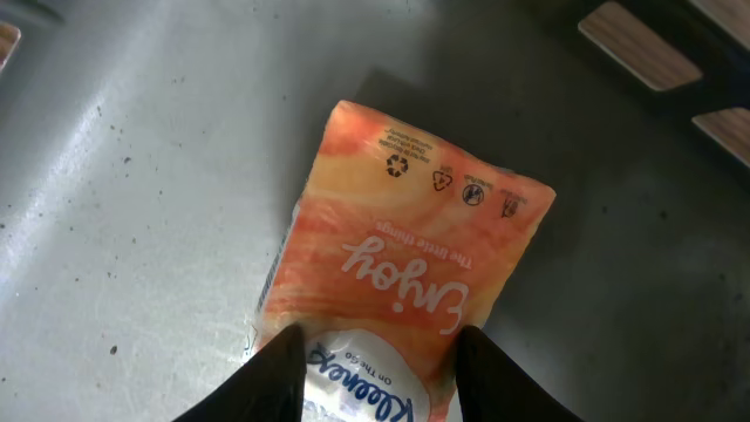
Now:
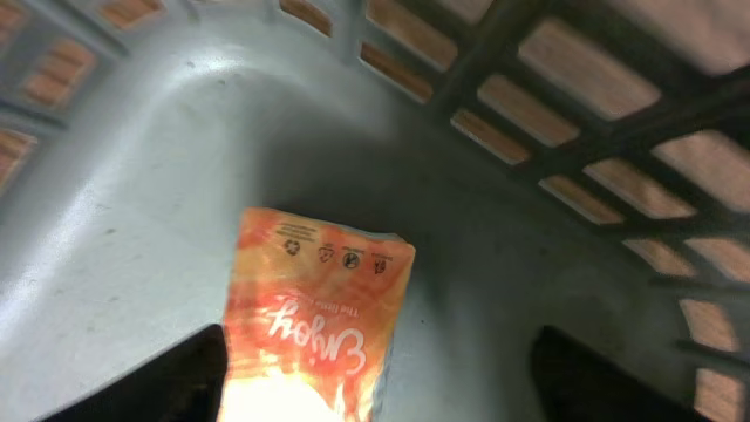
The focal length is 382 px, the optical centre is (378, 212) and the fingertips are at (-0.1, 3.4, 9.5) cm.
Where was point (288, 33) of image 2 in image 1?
out of view
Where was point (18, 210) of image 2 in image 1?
[15, 128]
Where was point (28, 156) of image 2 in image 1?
[13, 58]
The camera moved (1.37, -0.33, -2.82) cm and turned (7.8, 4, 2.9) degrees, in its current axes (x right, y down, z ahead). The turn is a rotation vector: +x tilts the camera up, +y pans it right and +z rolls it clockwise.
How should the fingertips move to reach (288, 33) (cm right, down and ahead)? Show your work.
In image 1: out of view, so can't triangulate
Depth by eye ~ 12.6 cm
Right of the camera = (x - centre x) * depth / focal length = (288 - 378) * 12.6 / 382 = -3.0 cm
Down from the camera = (y - centre y) * depth / focal length = (33 - 212) * 12.6 / 382 = -5.9 cm
From the fingertips = (right, down, depth) - fingertips = (-3.0, -5.9, 12.6) - (-0.1, 3.4, 9.5) = (-2.9, -9.3, 3.1) cm
Between the fingers? no
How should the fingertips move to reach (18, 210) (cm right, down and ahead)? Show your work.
In image 1: (15, 128)
Lens distortion: small
Without the rotation = (15, 128) rotated by (-7.8, -4, -2.9) degrees = (-35, 197)
Shift in x = -35 - 18 = -53 px
Pixels from centre = -35 - 378 = -413 px
Depth = (focal length * move right - pixels from centre * move ahead) / shift = (382 * 1.37 - (-413) * (-2.82)) / (-53) = (523.34 - 1164.66) / (-53) = -641.32 / (-53) = 12.1 cm
Right of the camera ~ -11.6 cm
Down from the camera ~ -0.1 cm
From the fingertips = (right, down, depth) - fingertips = (-11.6, -0.1, 12.1) - (-0.1, 3.4, 9.5) = (-11.5, -3.5, 2.6) cm
Between the fingers? no
